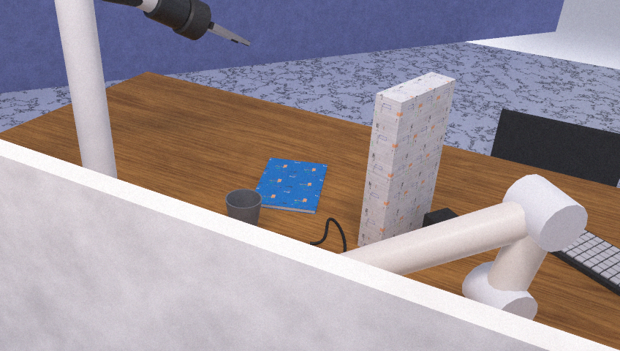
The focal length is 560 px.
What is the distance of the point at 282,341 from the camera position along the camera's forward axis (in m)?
0.409

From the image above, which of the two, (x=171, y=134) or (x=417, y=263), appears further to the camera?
(x=171, y=134)

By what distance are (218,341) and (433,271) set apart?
72.4cm

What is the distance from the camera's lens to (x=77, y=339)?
0.543 meters

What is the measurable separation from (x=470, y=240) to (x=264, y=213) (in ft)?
1.792

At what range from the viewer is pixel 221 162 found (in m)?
1.424

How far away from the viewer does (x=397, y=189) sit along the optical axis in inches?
42.01

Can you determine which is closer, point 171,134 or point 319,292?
point 319,292

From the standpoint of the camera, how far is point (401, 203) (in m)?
1.103

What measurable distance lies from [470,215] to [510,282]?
0.372 feet

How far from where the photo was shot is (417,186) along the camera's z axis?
112.9cm

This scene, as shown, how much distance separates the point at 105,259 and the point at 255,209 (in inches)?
25.93

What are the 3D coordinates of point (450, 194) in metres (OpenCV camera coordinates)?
(0.341, 0.045, 1.354)

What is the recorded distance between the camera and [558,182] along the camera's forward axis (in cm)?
143.7

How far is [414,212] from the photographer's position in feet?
3.832

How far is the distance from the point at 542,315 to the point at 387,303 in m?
0.770

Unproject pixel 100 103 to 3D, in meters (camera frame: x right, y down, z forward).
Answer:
(-0.333, -0.114, 0.887)

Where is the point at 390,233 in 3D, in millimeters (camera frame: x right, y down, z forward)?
(160, 116, 1118)

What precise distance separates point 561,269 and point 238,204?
0.669 m

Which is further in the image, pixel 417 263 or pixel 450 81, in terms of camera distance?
pixel 450 81

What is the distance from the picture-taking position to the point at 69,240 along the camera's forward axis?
475 mm

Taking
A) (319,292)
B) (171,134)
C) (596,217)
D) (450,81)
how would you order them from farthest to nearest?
(171,134) > (596,217) > (450,81) > (319,292)

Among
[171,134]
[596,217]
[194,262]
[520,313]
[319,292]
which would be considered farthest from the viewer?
[171,134]
